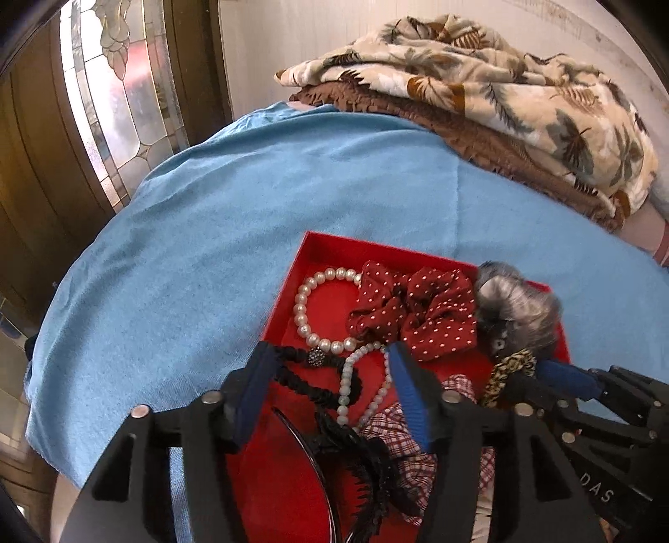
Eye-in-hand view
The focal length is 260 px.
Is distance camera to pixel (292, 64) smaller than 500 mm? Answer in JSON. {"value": false}
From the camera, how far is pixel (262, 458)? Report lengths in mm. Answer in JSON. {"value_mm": 124}
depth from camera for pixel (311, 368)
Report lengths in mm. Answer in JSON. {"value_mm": 163}
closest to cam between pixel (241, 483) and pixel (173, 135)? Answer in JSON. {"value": "pixel (241, 483)"}
